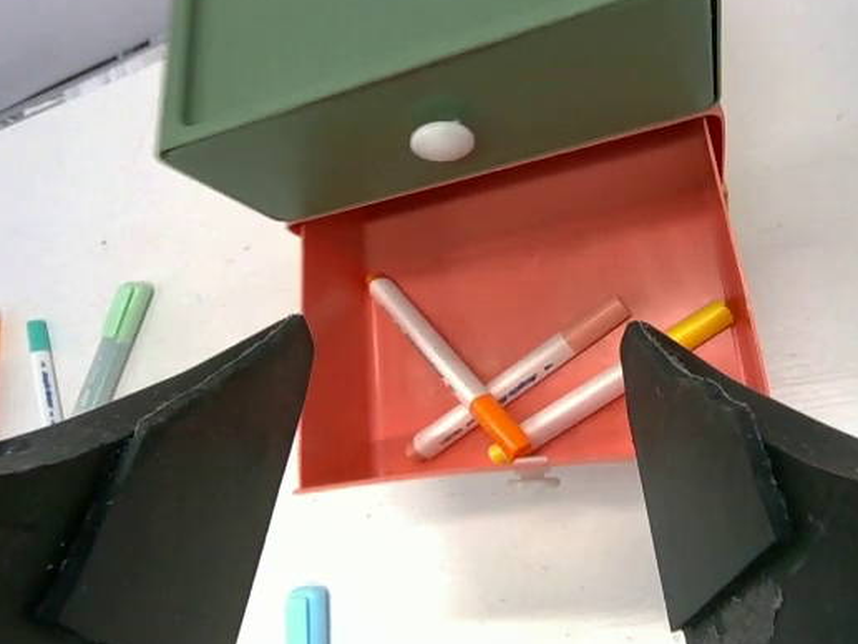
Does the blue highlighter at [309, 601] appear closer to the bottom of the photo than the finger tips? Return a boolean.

True

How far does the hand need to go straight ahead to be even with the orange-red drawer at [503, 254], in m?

0.124

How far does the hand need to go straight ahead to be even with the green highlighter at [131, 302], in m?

0.203

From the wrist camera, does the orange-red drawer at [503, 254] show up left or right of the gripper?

right

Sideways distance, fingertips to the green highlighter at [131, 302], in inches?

left by 10.6

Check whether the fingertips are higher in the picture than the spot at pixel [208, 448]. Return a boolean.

True

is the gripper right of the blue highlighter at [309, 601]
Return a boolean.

True

